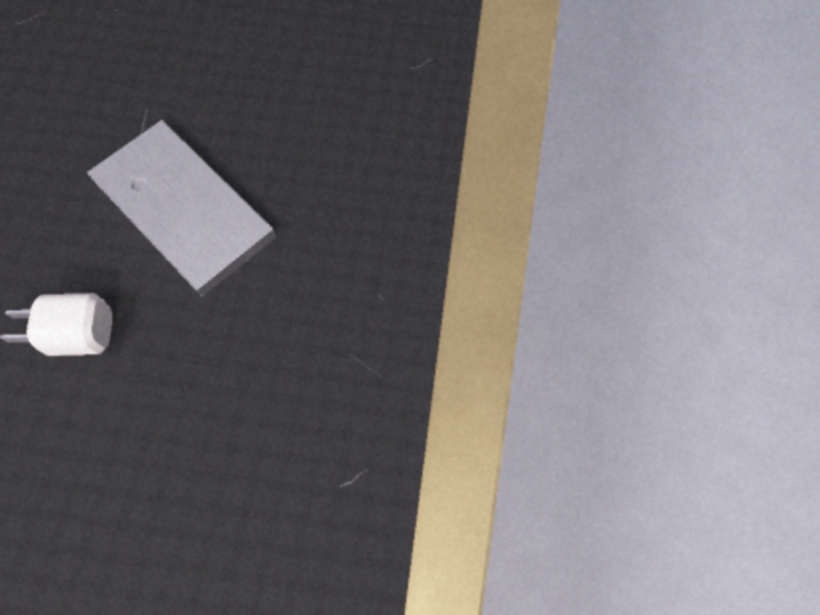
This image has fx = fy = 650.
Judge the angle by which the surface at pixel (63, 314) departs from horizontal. 0 degrees
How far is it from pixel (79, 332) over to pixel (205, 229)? 8.1 centimeters
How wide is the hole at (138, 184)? 0.9 centimeters
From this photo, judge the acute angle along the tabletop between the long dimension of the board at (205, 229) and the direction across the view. 46 degrees
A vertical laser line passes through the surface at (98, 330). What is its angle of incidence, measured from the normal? 89 degrees
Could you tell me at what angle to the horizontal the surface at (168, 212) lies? 0 degrees
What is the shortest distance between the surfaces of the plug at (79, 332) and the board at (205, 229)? 3.7 centimeters
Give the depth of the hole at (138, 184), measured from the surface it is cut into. 0.3 centimeters
